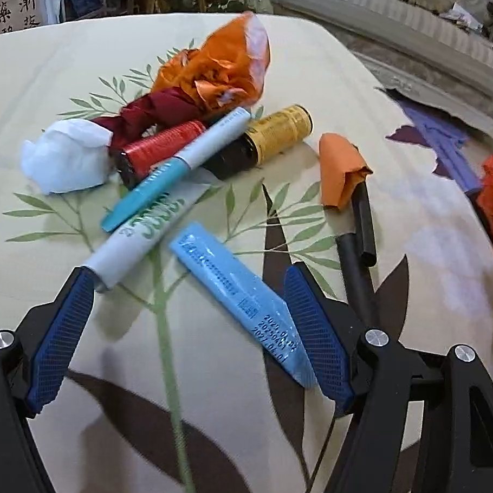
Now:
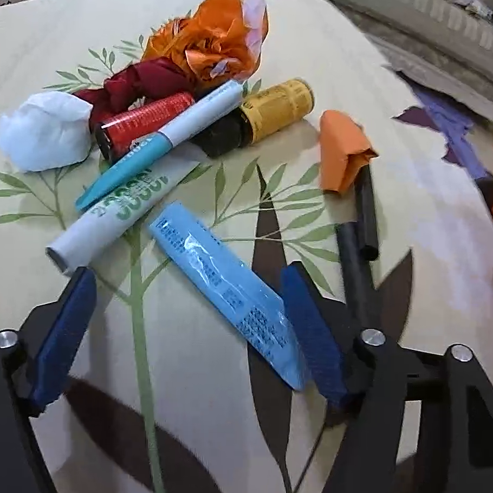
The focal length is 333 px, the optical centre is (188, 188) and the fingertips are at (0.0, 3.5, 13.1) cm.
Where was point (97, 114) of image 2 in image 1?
[116, 141]
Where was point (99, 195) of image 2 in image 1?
[126, 217]
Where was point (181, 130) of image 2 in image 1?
[197, 156]
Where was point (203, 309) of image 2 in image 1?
[221, 317]
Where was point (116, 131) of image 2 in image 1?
[137, 157]
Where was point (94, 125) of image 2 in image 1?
[114, 151]
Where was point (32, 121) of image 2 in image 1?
[58, 146]
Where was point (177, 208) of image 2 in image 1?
[196, 227]
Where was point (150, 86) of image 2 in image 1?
[163, 114]
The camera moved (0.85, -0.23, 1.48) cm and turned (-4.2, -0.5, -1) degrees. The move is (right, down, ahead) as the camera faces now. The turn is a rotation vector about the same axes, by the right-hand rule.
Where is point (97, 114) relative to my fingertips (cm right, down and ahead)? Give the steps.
Same point in image 1: (116, 141)
Lens distortion: too large to triangulate
Depth ≈ 16.6 cm
Right of the camera ≈ -4.7 cm
Down from the camera ≈ -3.8 cm
From the fingertips = (right, down, depth) - fingertips = (-4.7, -3.8, 16.6) - (0.0, 3.5, 13.1) = (-4.7, -7.3, 3.5) cm
Between the fingers? no
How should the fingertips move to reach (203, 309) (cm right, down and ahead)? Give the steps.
Same point in image 1: (221, 317)
Lens distortion: too large to triangulate
Depth ≈ 12.3 cm
Right of the camera ≈ 0.6 cm
Down from the camera ≈ 4.7 cm
From the fingertips = (right, down, depth) - fingertips = (0.6, 4.7, 12.3) - (0.0, 3.5, 13.1) = (0.6, 1.2, -0.8) cm
Between the fingers? yes
